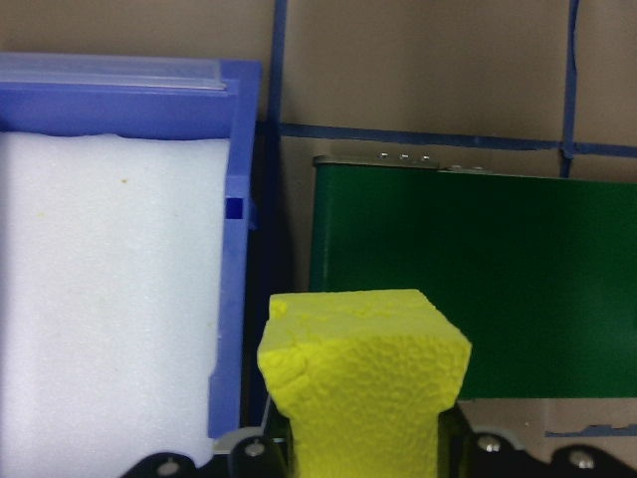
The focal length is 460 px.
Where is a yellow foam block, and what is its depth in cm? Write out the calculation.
Location: (361, 367)
Edges: (266, 383), (461, 383)
Size in the image = 461 - 266 = 195 px
True size ~ 5.6 cm
Distance from the camera = focal length * true size / size in the image = 460 * 5.6 / 195 = 13.2 cm
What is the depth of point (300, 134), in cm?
36.2
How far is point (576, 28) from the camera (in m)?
0.382
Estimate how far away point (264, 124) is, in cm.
35.9
